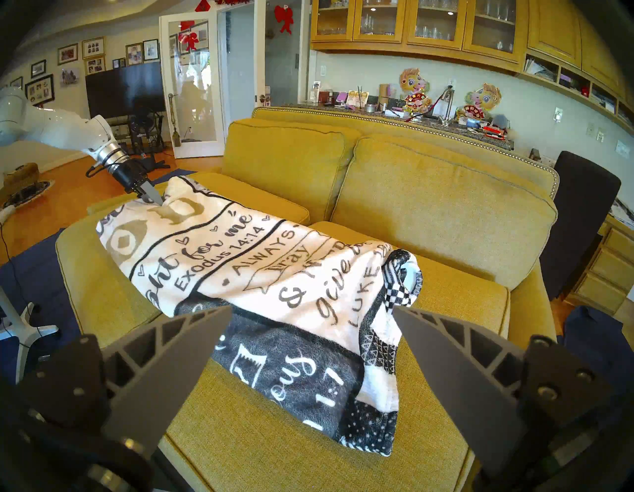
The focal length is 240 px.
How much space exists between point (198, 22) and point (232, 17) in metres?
0.494

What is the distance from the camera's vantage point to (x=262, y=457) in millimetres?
258

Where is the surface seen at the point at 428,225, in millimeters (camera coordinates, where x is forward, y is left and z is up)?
(673, -333, 51)

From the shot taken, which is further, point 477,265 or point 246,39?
point 246,39

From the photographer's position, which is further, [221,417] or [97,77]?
[97,77]

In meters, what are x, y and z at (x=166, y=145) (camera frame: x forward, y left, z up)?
(3.856, 2.509, 1.680)

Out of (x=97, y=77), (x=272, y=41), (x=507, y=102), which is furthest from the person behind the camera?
(x=97, y=77)

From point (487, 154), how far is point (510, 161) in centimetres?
8.1

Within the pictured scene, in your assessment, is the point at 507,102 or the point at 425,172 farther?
the point at 507,102

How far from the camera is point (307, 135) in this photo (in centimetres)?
87.9

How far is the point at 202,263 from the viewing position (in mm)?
441

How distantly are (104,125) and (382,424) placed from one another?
2.949 feet

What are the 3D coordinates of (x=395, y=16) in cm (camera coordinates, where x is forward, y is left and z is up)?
(151.3, -62.7, 171.3)

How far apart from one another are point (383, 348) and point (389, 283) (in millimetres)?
106

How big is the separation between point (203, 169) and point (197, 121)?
0.946m

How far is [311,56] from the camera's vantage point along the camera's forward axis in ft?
7.444

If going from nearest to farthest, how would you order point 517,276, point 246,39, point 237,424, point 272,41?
point 237,424 < point 517,276 < point 272,41 < point 246,39

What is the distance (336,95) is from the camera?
2.099 meters

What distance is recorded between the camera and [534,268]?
0.664 meters

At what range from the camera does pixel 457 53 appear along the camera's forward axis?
140.9cm

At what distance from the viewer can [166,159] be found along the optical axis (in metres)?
3.506

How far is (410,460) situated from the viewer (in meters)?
0.251

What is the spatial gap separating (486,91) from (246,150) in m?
1.946
